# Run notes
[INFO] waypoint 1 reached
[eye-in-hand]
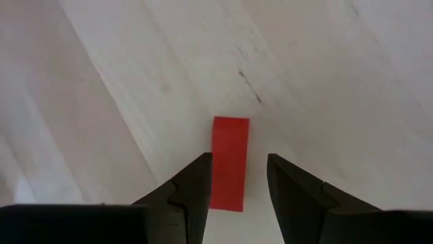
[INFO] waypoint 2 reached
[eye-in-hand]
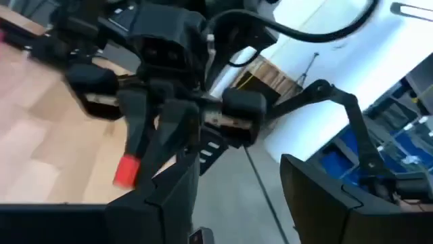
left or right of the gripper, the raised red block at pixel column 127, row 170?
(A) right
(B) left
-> B
